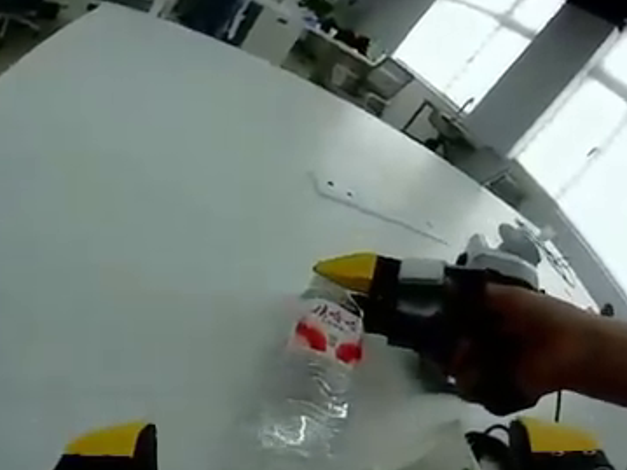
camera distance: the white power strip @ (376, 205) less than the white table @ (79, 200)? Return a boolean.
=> false
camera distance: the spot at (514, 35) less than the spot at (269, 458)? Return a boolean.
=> false
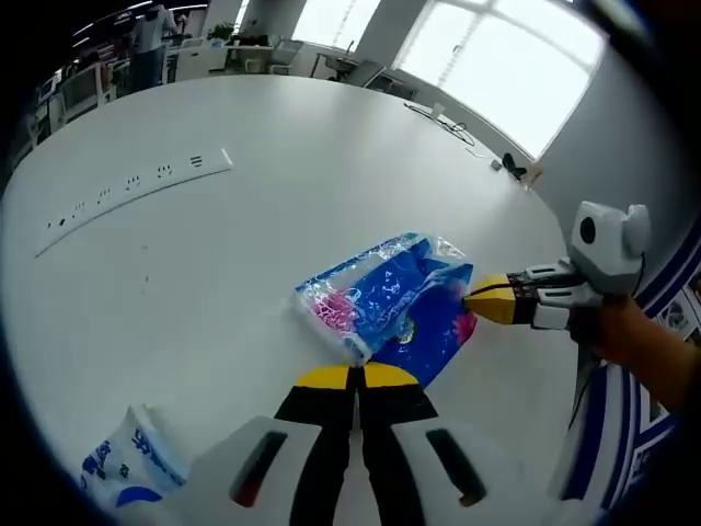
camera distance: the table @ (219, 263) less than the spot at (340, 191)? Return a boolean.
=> true
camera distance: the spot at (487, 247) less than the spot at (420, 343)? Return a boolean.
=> false
